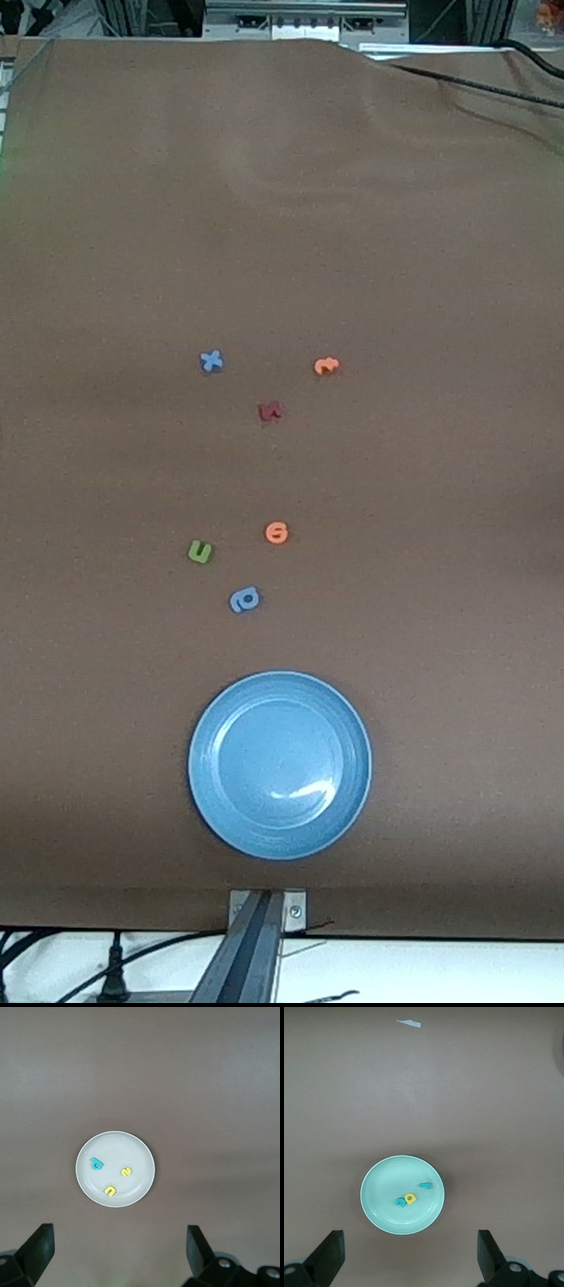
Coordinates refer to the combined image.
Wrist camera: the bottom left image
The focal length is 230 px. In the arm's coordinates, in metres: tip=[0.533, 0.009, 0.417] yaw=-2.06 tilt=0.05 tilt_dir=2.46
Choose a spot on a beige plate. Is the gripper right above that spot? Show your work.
Beige plate: at (124, 1147)
Going straight down, the gripper lands at: (132, 1145)
Error right in the picture: about -0.020 m
Error up in the picture: about -0.006 m
Picture right, in the arm's axes = (cos(yaw), sin(yaw)) = (cos(-2.06), sin(-2.06)) = (-0.470, -0.883)
Picture up, in the arm's axes = (-sin(yaw), cos(yaw)) = (0.883, -0.470)
Move = error right * picture right + error up * picture up = -0.020 * (-0.470, -0.883) + (-0.006) * (0.883, -0.470) = (0.004, 0.020) m
Target = tip + move = (0.533, 0.009) + (0.004, 0.020) = (0.537, 0.029) m
Distance to move = sqrt(0.004^2 + 0.020^2) = 0.02040 m
Lined up (within 0.02 m)? 0.02040 >= 0.02, so no
